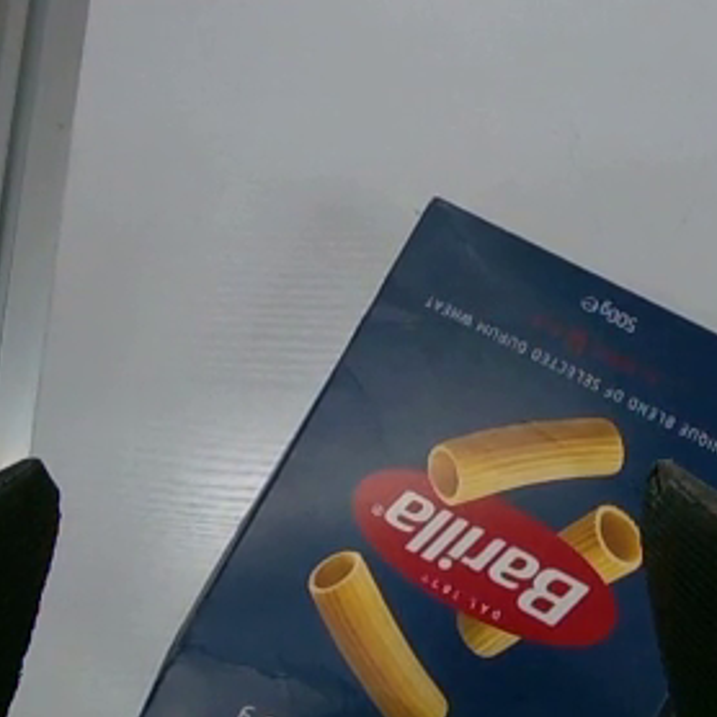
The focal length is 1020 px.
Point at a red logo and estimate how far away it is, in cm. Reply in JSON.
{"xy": [481, 555], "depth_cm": 30.7}
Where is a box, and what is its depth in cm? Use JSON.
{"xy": [413, 671], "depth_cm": 30.4}
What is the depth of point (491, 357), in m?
0.318
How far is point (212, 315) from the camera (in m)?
0.406
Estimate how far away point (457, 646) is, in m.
0.304
